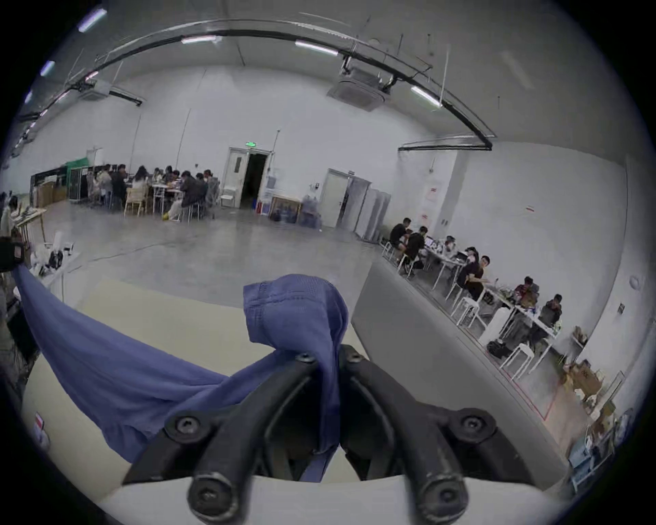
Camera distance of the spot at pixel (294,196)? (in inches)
247.9

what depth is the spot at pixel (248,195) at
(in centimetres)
632.8

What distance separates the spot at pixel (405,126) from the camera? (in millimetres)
5876

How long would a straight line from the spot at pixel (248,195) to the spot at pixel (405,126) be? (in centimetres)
646.6

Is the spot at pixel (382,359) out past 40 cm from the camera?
yes

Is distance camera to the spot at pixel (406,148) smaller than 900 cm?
yes

